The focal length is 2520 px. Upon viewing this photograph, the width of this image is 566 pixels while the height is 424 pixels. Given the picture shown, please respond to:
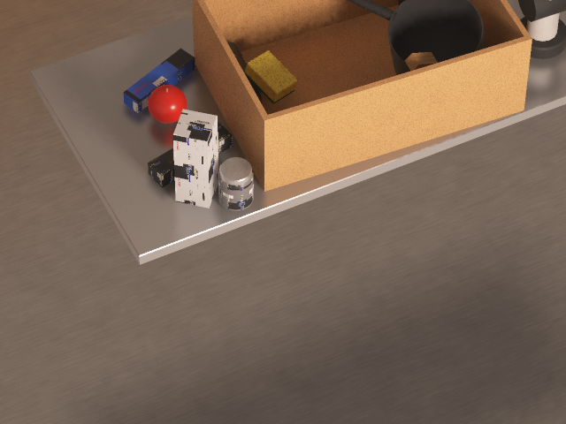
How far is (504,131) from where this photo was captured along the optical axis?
625.8 cm

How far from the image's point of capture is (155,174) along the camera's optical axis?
524.3 centimetres

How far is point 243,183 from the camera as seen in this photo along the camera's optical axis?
5.145 m

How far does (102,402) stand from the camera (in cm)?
572.2

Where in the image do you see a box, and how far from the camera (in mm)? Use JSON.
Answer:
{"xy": [159, 78], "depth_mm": 5399}

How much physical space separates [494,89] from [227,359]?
96.6cm

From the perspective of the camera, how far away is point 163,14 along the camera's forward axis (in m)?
6.512

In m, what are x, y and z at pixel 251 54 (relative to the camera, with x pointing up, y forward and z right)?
(0.343, 5.492, -0.068)

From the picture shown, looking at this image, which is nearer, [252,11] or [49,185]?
[252,11]

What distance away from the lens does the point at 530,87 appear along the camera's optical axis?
5438 mm

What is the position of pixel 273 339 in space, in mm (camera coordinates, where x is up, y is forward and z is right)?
(-296, 5839, -21)

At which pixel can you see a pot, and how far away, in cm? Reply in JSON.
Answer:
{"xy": [430, 28], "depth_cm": 540.6}

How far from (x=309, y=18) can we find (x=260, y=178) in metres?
0.454

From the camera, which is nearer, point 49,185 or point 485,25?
point 485,25

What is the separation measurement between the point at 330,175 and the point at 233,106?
0.249 m

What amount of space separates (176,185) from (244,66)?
0.357 m

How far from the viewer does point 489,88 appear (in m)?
5.291

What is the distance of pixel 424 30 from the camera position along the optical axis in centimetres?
540.6
